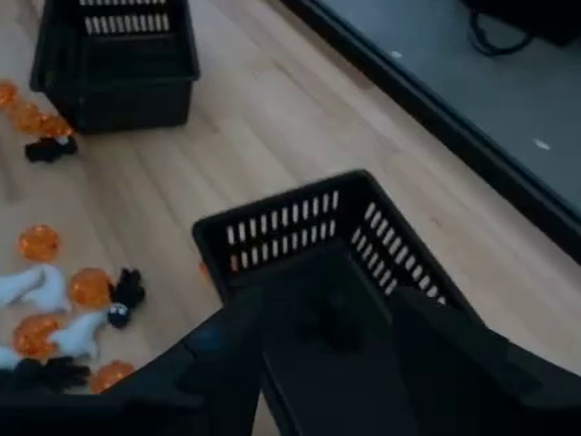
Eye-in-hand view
Does the right half of the photo contain more or less of the basket at (115, 65) than the left half?
[A] more
[B] less
[B]
If I pad the canvas so the basket at (115, 65) ends up centred, which side needs no padding, right or left?
[A] left
[B] right
[B]
